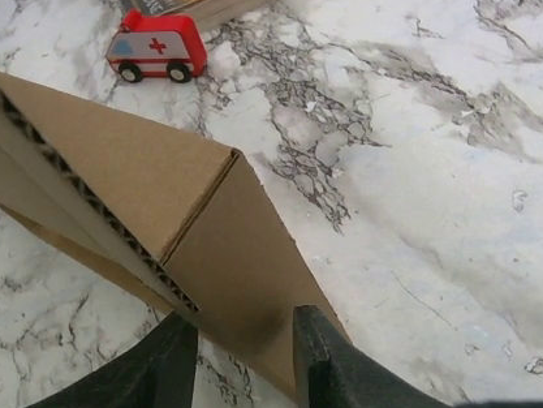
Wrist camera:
Question: For a narrow frame that holds only half the photo, left or right, which half should go in so the red toy ambulance @ (x=155, y=46) is included?
[1] left [2] right
Answer: 1

Question: For a grab at the centre of this view, which way should the robot correct to get the red toy ambulance @ (x=155, y=46), left or right?
[1] right [2] left
Answer: 2

